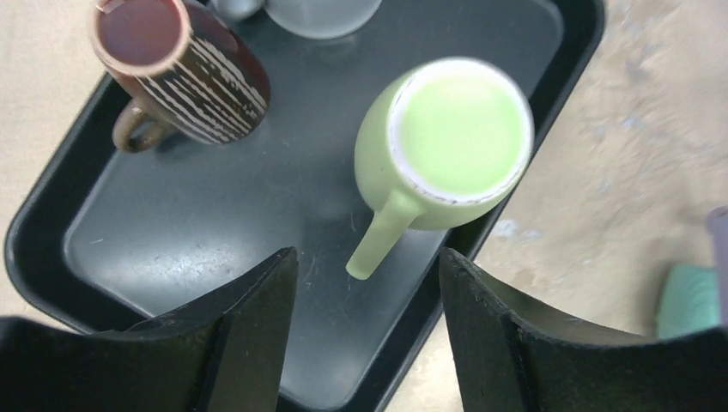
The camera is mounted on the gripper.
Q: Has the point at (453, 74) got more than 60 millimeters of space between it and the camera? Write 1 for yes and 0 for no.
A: 1
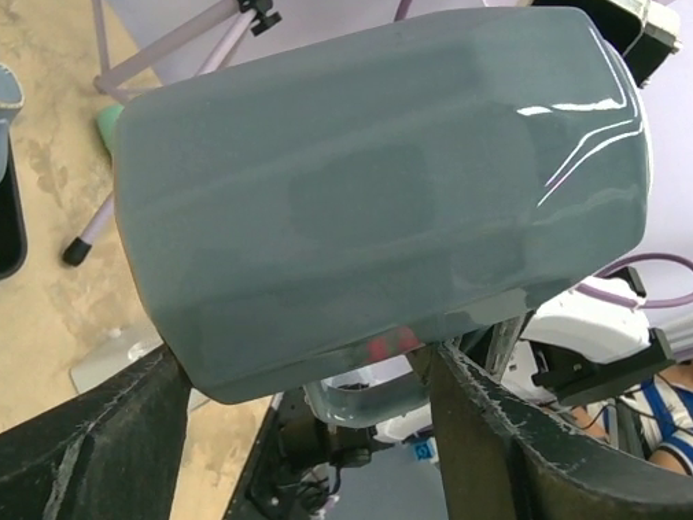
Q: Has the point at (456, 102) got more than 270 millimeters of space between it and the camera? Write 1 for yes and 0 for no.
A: 0
